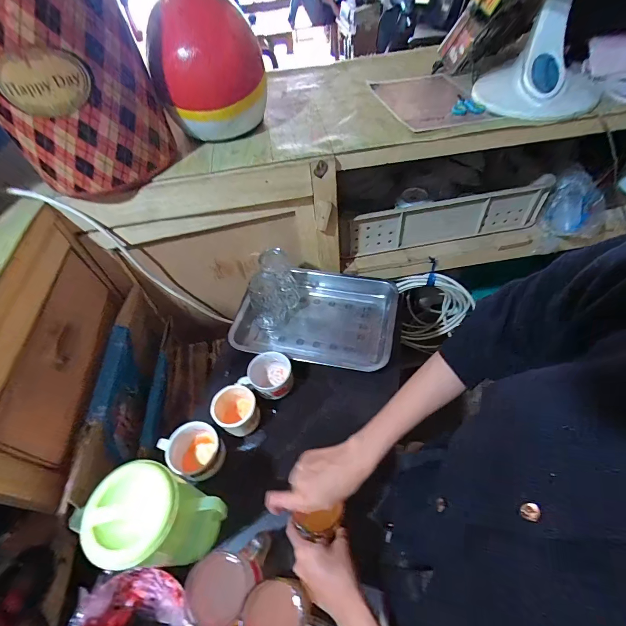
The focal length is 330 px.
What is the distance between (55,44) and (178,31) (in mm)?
282

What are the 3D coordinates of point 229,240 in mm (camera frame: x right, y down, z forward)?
(-205, -179, 817)

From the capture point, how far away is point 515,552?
0.229 m

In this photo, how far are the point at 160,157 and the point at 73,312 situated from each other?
0.359 meters

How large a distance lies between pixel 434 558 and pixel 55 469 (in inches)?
22.97

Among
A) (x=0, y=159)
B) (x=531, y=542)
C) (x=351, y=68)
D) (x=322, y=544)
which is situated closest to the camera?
(x=531, y=542)

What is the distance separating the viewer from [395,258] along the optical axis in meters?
0.974

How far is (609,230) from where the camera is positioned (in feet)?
3.409

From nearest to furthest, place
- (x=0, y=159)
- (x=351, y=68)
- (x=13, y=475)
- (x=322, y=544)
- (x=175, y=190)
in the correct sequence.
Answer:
1. (x=322, y=544)
2. (x=13, y=475)
3. (x=175, y=190)
4. (x=0, y=159)
5. (x=351, y=68)

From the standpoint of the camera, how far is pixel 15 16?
0.461 metres

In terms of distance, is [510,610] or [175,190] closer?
[510,610]

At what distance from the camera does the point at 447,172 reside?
3.379ft

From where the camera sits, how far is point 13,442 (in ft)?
1.674

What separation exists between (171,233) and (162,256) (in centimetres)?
7.7

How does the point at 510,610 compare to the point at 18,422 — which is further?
the point at 18,422

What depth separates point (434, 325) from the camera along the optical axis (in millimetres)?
1183

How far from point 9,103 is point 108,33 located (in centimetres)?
19.3

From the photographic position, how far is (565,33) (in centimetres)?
73.6

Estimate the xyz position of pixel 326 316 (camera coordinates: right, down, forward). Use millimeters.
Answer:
(32, 8, 794)

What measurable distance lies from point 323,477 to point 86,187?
2.192ft

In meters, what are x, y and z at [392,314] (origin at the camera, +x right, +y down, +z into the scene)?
(0.173, 0.004, 0.728)

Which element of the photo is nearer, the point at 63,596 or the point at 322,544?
the point at 322,544

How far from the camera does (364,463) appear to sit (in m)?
0.413
